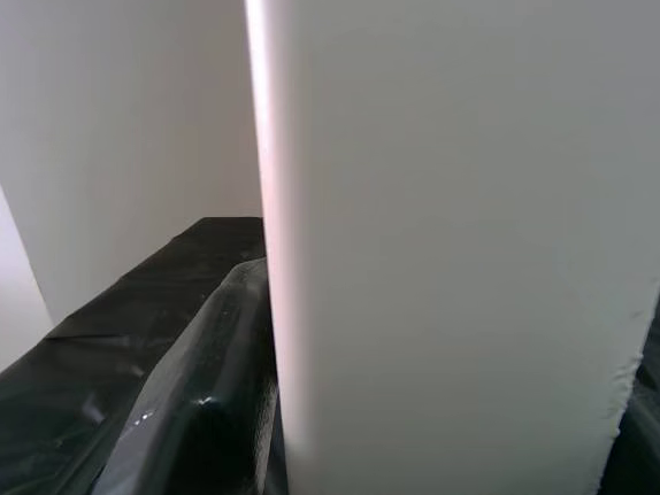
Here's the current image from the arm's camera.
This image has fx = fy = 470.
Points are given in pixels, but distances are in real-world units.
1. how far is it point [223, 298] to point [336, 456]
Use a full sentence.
The actual distance between point [223, 298] and point [336, 456] is close to 28 mm.
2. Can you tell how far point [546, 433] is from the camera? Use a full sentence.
The z-distance from the camera to point [546, 433] is 61 mm.
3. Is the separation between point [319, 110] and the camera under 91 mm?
Yes.
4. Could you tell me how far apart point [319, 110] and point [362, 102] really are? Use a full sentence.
Point [362, 102] lies at a distance from point [319, 110] of about 6 mm.
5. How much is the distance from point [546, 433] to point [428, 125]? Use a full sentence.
The distance of point [546, 433] from point [428, 125] is about 43 mm.
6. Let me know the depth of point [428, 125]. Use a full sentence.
From the viewpoint of this photo, point [428, 125] is 61 mm away.
